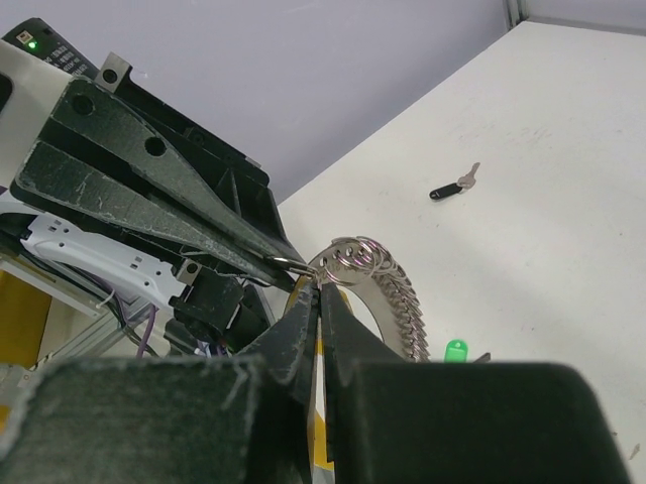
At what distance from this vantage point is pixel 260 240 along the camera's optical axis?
15.4cm

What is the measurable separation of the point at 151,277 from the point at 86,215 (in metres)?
0.318

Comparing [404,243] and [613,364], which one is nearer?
[613,364]

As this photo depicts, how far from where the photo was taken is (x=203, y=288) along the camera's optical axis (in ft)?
1.600

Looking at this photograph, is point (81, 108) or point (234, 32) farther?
point (234, 32)

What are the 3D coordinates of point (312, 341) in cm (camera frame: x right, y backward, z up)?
(-0.3, -9.4, -2.3)

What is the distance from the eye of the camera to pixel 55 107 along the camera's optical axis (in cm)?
15.5

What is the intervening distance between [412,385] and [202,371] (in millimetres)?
18

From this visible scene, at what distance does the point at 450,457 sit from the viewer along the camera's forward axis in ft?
0.097

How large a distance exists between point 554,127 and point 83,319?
2629 mm

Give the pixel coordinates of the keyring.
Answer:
(396,292)

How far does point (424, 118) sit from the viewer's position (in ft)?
2.362

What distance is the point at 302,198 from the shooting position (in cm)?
75.0

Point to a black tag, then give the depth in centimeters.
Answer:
(445, 190), 57.6 centimeters

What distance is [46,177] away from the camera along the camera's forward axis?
15.7 cm

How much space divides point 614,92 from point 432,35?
1.164 ft

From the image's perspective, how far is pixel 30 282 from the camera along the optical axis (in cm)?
172.4

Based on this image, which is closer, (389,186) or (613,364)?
(613,364)

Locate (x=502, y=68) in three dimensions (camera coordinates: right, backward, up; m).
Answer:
(0.320, -0.701, 0.319)
